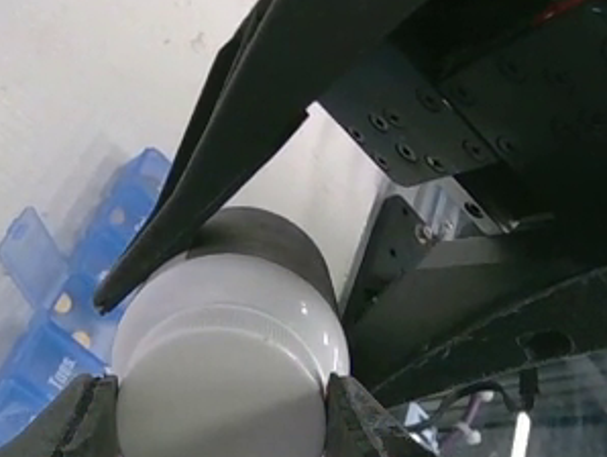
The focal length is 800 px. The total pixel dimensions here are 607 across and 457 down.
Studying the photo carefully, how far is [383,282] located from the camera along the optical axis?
1.746 ft

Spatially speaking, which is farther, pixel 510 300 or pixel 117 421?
pixel 510 300

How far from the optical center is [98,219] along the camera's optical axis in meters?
0.369

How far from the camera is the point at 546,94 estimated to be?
0.150 meters

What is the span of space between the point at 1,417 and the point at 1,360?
35 millimetres

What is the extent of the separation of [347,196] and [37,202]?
233 mm

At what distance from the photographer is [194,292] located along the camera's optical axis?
0.156 meters

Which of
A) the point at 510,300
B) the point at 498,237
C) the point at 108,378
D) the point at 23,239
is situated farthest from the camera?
the point at 23,239

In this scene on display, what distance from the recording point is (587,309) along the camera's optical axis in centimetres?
15.4

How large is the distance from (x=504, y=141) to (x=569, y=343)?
4.2 centimetres

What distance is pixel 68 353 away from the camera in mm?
328

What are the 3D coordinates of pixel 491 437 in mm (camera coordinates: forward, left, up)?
(590, -137, -154)

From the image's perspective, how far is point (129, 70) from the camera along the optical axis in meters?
0.431

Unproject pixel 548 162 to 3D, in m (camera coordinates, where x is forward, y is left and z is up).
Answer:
(0.163, -0.048, 0.013)

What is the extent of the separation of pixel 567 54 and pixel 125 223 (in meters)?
0.269

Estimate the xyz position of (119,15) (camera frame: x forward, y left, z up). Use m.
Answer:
(0.436, 0.101, 0.115)

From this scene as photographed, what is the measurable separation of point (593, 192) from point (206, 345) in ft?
0.265

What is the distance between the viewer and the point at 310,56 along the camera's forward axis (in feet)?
0.481

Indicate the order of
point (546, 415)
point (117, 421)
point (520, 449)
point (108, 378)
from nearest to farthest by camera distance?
point (117, 421) < point (108, 378) < point (520, 449) < point (546, 415)

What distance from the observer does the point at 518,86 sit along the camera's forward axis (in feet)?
0.501

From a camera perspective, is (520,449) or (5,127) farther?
(520,449)

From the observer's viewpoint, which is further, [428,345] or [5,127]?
[5,127]

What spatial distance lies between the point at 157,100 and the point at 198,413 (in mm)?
323
